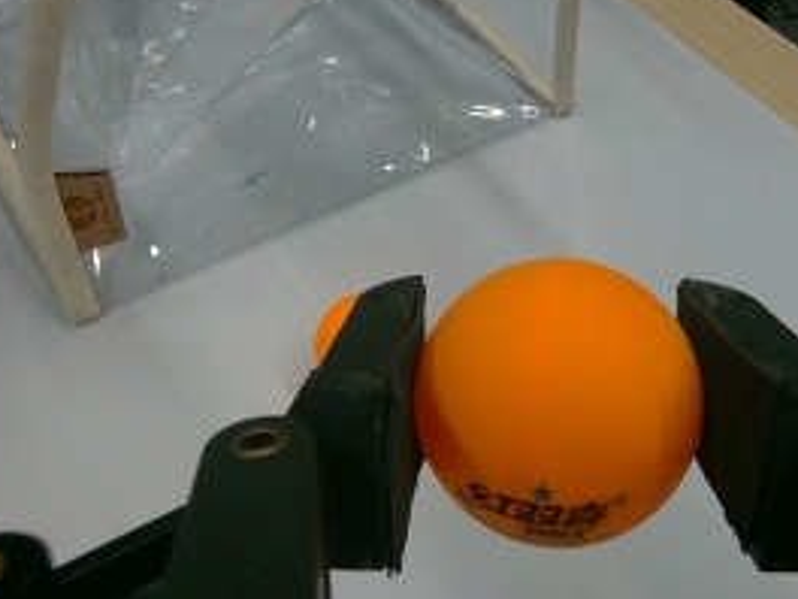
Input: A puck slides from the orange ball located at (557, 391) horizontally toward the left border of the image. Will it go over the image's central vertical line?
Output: yes
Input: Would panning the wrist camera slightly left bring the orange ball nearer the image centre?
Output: no
